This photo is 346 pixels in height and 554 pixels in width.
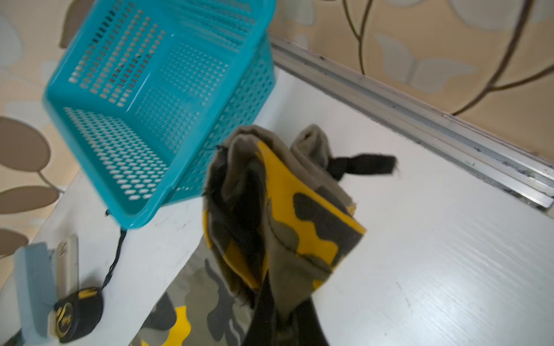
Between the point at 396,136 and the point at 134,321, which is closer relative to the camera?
the point at 396,136

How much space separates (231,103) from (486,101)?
264 millimetres

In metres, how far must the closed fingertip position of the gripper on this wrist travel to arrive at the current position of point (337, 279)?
0.138

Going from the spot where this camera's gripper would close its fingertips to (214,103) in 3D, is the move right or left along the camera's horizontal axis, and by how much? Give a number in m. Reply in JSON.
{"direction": "left", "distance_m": 0.061}

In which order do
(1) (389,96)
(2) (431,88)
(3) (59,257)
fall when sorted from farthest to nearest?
(3) (59,257)
(1) (389,96)
(2) (431,88)

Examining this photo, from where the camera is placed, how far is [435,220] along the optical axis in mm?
186

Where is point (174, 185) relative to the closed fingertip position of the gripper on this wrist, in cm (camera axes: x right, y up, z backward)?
(-9.8, 3.6, -8.5)

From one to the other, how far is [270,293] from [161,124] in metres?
0.378

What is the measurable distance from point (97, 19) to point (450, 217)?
55.8 centimetres

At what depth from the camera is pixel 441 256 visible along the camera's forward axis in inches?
7.04

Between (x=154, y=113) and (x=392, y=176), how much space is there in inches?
16.27

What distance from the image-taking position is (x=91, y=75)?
34.4cm

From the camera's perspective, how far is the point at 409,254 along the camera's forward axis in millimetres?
187

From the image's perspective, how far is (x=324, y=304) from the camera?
0.203 m

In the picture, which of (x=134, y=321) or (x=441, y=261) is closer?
(x=441, y=261)

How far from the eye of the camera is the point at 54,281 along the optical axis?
0.327m

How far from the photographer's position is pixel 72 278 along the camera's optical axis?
13.36 inches

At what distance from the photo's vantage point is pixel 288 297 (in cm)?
6.4

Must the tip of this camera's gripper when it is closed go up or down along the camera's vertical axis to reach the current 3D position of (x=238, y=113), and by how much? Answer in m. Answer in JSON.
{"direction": "up", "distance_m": 0.112}

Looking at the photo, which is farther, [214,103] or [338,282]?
[338,282]

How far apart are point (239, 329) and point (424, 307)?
7.62 inches

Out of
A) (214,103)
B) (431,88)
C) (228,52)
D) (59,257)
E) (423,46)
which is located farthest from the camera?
(59,257)

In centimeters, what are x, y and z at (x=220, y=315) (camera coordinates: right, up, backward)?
(-7.6, -17.0, -23.8)

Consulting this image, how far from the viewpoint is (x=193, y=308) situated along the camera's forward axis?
0.253 metres

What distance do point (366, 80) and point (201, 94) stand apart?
0.270m

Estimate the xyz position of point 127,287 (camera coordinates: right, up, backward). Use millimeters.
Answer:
(-242, -174, -302)

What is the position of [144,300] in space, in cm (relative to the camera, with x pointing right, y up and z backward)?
(-20.2, -18.2, -28.5)
